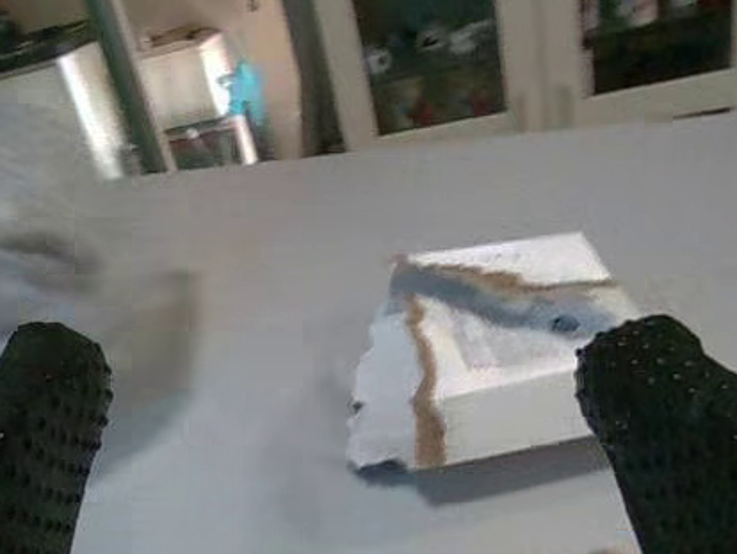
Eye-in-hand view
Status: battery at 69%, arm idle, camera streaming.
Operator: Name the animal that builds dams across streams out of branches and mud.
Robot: The beaver
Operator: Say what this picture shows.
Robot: A torn white box with brown edges sits on a pale grey surface between two dark, bumpy gripper fingers, with glass-fronted cabinets behind.
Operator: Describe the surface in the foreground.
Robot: A smooth, pale grey tabletop
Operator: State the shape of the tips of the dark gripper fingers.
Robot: Rounded
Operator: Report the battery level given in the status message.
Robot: 69%
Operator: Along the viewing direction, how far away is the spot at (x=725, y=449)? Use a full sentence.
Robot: Measured from the camera, the spot at (x=725, y=449) is 72 mm away.
